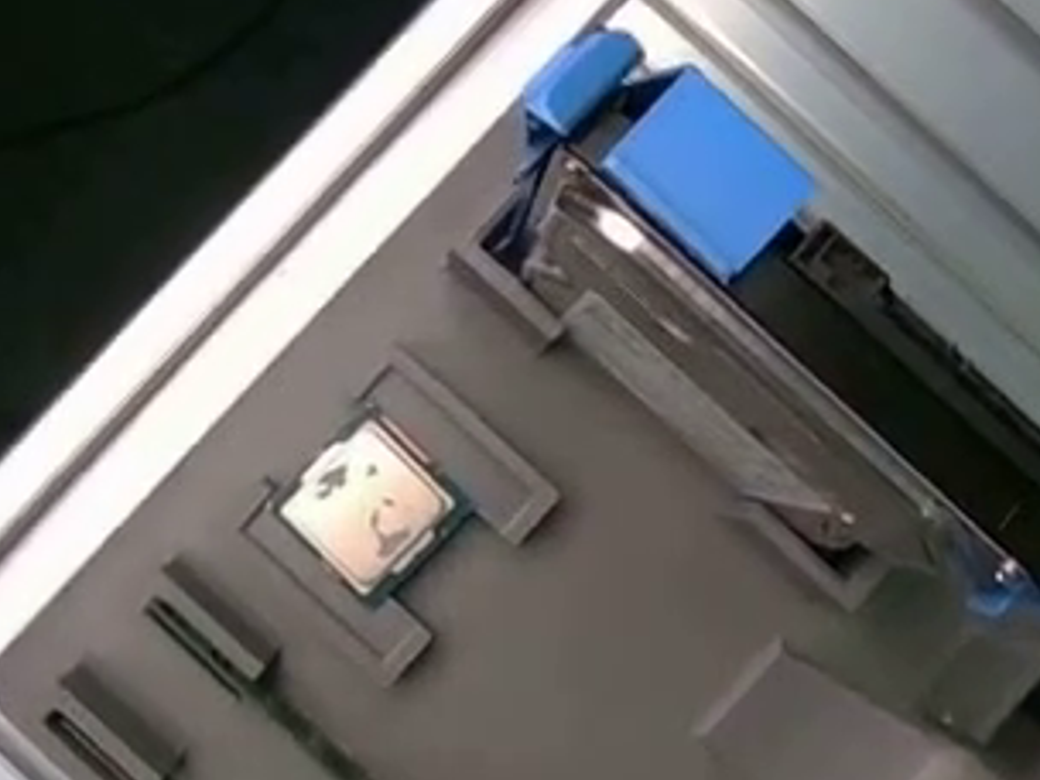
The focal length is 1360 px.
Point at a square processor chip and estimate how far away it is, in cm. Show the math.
Position in the image: (367, 508)
Endpoints: (321, 456), (419, 561)
Span in pixels = √((419 - 321)² + (561 - 456)²) = 144 px
Real span ≈ 3.5 cm
Distance = focal length · real span / span in pixels = 1360 · 3.5 / 144 = 33.1 cm
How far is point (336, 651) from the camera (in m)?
0.34
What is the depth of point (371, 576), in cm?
33.0
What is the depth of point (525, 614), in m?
0.34
